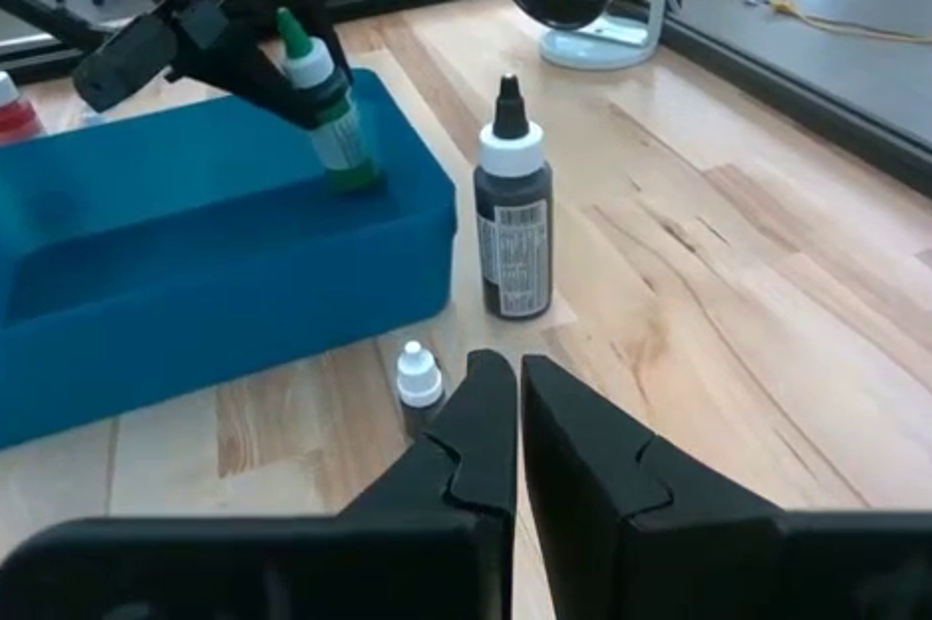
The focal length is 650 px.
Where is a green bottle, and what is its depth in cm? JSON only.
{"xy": [338, 140], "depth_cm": 39.1}
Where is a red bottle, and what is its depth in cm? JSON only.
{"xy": [2, 114], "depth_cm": 39.2}
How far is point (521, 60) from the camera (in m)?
0.582
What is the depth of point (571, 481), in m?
0.074
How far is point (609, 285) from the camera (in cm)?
33.6
